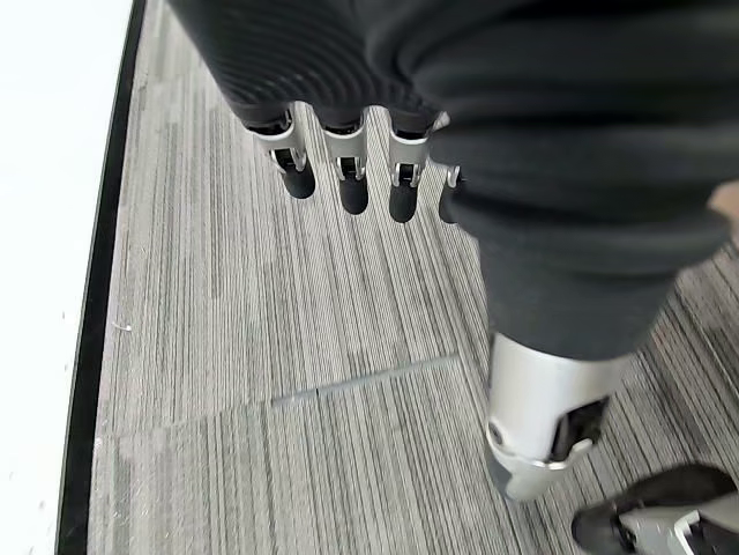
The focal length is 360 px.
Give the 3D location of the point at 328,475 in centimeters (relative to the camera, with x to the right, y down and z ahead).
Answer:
(-6.8, 24.9, 50.8)

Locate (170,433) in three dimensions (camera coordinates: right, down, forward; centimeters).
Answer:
(-33.7, 22.0, 59.2)

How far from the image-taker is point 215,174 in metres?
0.793

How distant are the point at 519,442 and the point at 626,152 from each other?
78 millimetres

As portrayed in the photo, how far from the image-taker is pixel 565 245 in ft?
0.189

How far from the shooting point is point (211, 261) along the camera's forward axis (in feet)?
2.314

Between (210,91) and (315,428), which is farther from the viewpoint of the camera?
(210,91)

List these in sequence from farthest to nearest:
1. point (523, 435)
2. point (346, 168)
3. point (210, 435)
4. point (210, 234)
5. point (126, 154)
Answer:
point (126, 154) > point (210, 234) > point (210, 435) > point (346, 168) > point (523, 435)

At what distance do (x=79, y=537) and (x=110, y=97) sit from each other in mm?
984

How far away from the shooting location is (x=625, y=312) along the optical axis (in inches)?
2.51

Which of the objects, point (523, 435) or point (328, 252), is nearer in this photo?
point (523, 435)

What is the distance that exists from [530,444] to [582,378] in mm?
30

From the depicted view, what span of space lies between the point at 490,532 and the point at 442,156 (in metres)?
0.500

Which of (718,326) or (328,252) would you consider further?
(328,252)

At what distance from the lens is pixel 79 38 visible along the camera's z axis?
0.881 meters

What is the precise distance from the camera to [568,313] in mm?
67

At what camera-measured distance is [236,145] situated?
81.2 cm

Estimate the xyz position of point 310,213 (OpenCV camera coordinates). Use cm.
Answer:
(-12.8, -16.1, 68.9)

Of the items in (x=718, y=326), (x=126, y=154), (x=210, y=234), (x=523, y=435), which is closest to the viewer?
(x=523, y=435)

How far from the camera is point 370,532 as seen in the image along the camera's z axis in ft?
1.542

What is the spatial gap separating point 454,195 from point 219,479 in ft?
2.008

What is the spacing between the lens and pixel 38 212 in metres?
0.690

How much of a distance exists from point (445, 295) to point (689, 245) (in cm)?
51.1
